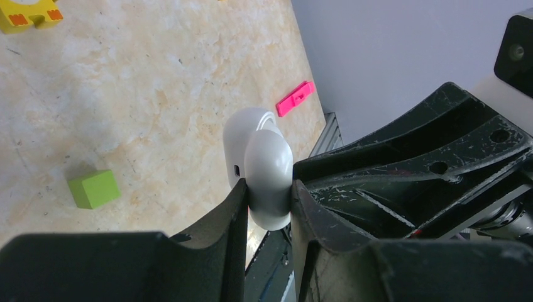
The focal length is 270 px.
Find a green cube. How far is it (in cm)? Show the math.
Location: (93, 188)
Edges: (88, 174), (100, 205)
Size in pixels = sqrt((100 - 88)^2 + (205 - 174)^2) = 33 px
Physical size: about 2.7 cm
Distance from the camera = focal length * physical size / size in pixels = 270 * 2.7 / 33 = 22.1 cm
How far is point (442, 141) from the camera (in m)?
0.173
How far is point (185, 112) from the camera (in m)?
0.333
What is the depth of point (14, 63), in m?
0.200
